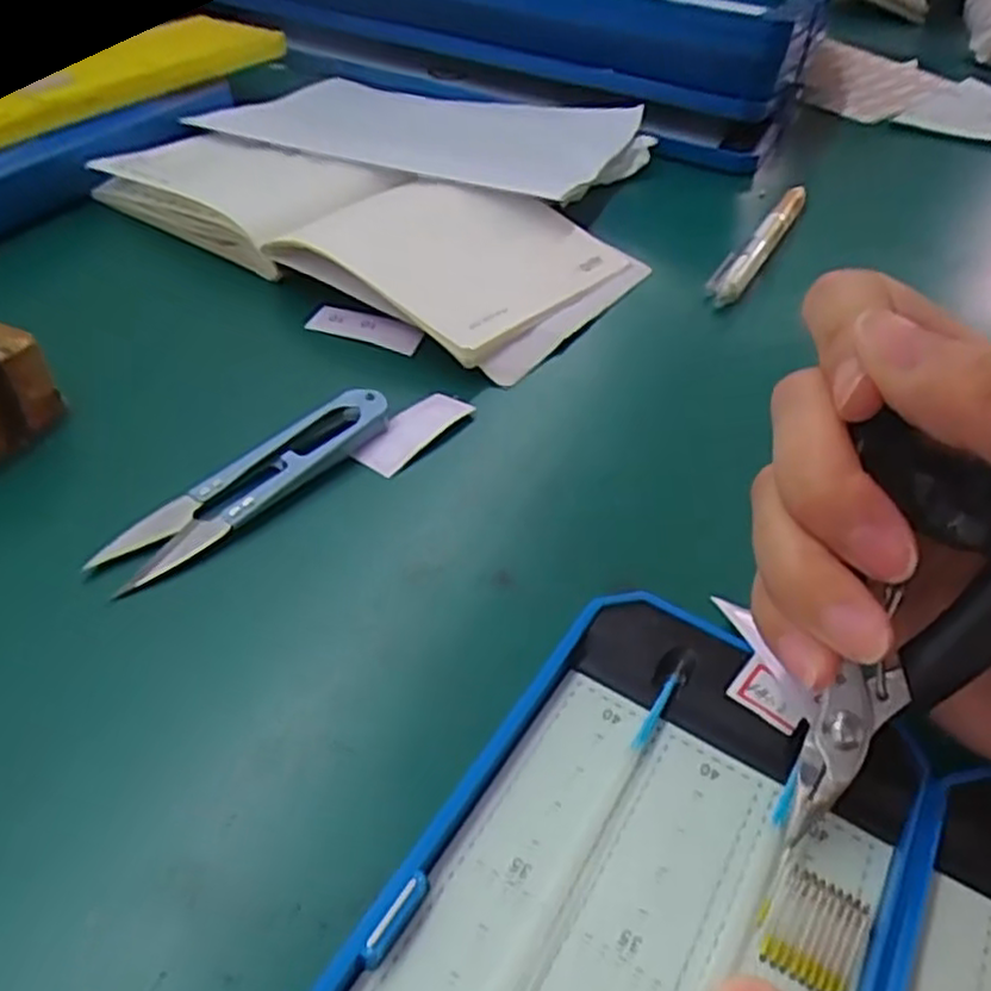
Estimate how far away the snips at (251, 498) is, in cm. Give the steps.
Opposite edges: (89, 573), (374, 390)
Real size ≈ 10.5 cm
Apparent size = √((374 - 89)² + (573 - 390)²) = 339 px
Focal length ≈ 800 px
Distance = focal length × real size / apparent size = 800 × 10.5 / 339 = 24.8 cm
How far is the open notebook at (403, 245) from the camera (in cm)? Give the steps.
Opposite edges: (105, 157), (547, 359)
Real size ≈ 22.6 cm
Apparent size = √((547 - 105)² + (359 - 157)²) = 486 px
Distance = focal length × real size / apparent size = 800 × 22.6 / 486 = 37.2 cm
